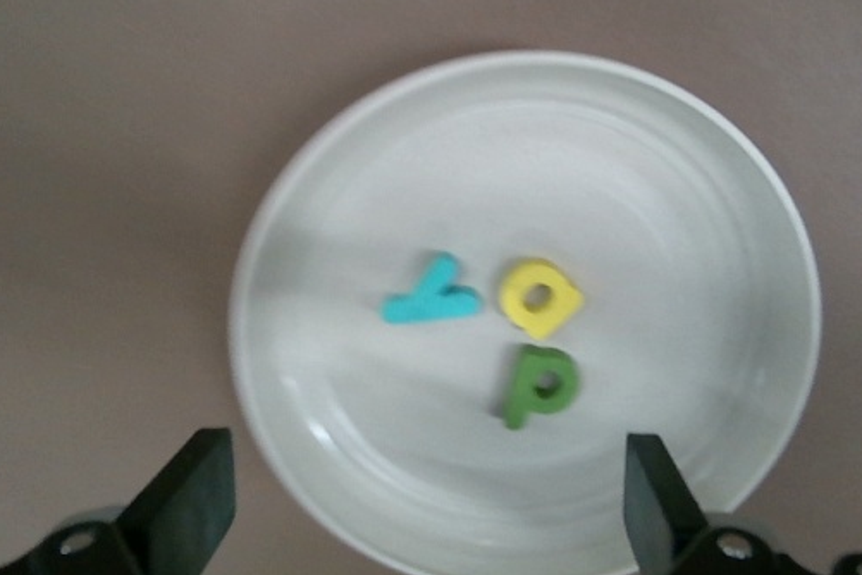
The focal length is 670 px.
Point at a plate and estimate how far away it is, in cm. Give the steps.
Location: (575, 160)
Edges: (275, 474), (768, 165)
Size in pixels = sqrt((768 - 275)^2 + (474 - 165)^2) = 582 px
Actual size: about 19.6 cm
Depth = focal length * actual size / size in pixels = 670 * 19.6 / 582 = 22.6 cm
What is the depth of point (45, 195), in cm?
23.6
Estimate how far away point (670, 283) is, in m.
0.242
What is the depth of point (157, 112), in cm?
23.0
